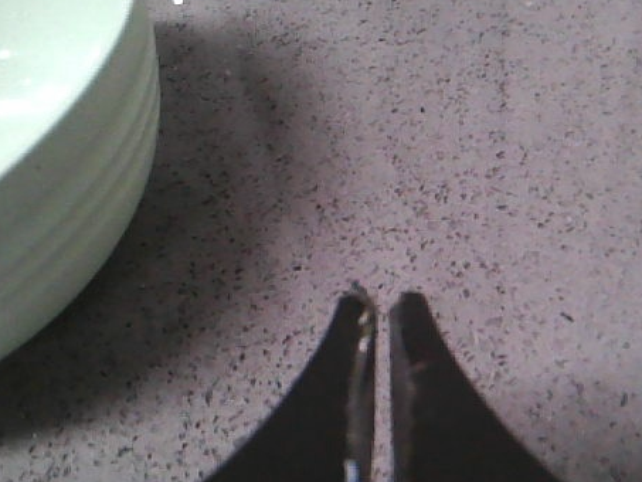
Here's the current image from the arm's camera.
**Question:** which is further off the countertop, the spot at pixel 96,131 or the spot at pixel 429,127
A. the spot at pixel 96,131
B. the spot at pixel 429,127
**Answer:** A. the spot at pixel 96,131

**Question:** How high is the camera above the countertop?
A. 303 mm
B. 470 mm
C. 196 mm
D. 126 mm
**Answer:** C. 196 mm

